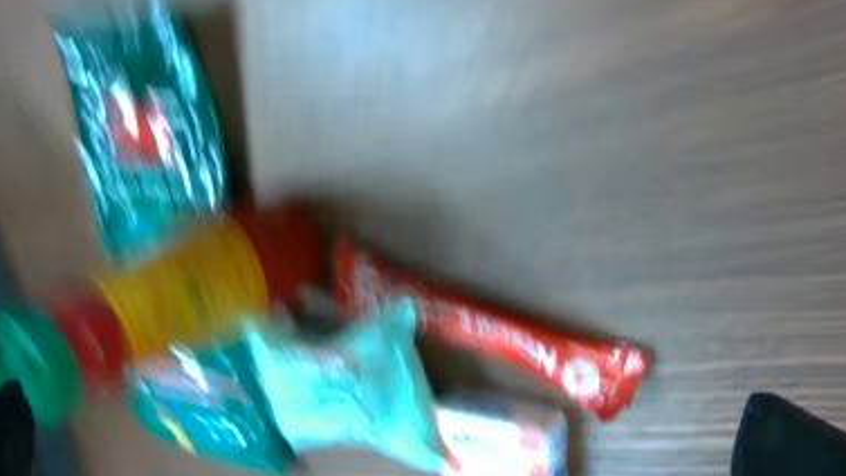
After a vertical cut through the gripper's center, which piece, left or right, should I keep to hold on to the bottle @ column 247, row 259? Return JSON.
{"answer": "left"}
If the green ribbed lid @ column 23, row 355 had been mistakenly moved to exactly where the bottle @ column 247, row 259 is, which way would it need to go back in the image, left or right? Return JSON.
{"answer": "left"}
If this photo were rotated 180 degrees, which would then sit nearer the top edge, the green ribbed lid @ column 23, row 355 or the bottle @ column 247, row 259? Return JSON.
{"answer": "the green ribbed lid"}
